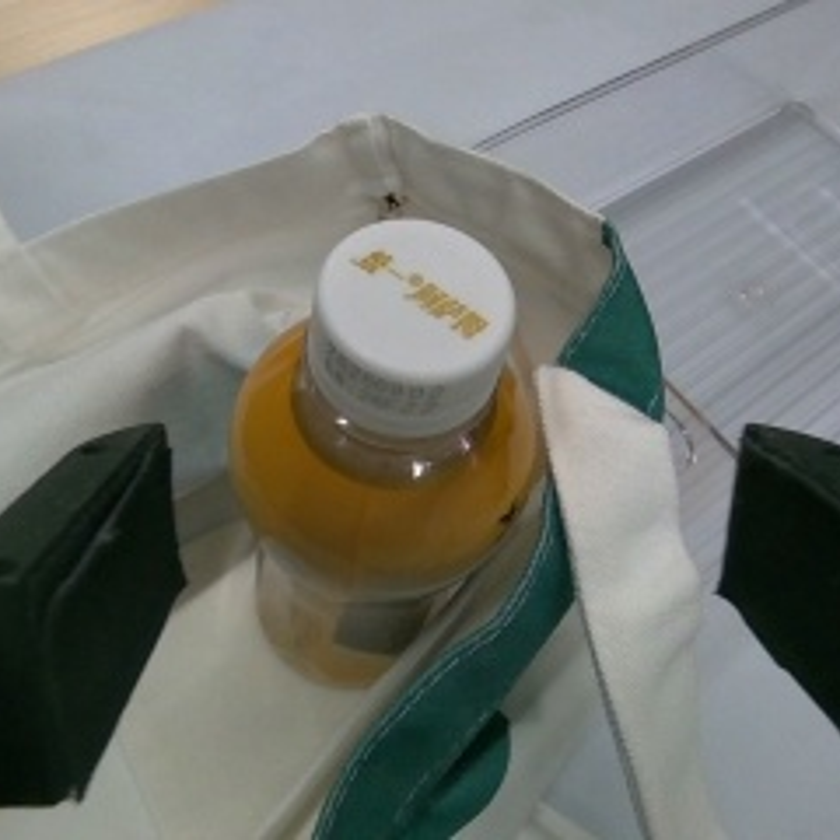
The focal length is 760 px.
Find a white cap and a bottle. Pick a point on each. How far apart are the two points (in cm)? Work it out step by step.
White cap: at (414, 313), depth: about 10.8 cm
Bottle: at (386, 474), depth: about 12.4 cm
Offset in the image plane: about 2.4 cm
Depth offset = 12.4 - 10.8 = 1.6 cm
Distance = sqrt(offset in the image plane^2 + depth offset^2) = sqrt(2.4^2 + 1.6^2) = 2.9 cm
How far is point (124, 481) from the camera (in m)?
0.084
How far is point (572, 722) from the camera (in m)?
0.195
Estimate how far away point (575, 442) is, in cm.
14.7
